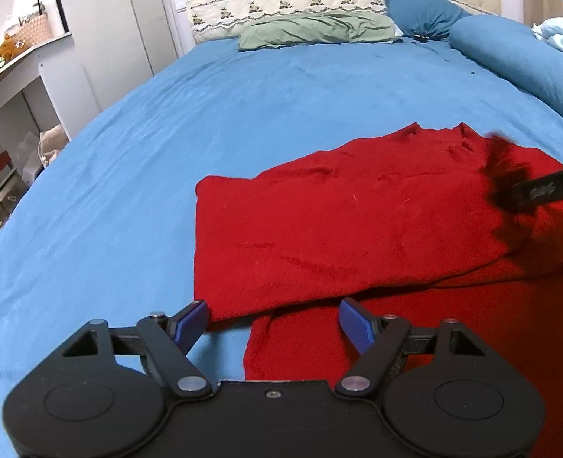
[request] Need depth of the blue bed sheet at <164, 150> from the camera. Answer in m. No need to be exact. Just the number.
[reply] 0.35
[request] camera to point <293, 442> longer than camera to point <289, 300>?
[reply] Nope.
